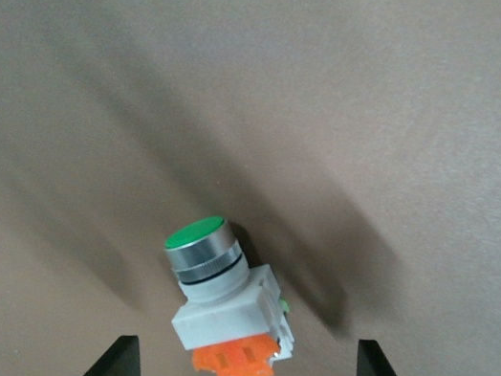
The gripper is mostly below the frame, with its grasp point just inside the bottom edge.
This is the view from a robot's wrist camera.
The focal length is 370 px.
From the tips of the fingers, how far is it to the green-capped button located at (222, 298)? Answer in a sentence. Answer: From the fingertips, the distance to the green-capped button located at (222, 298) comes to 0.043 meters.
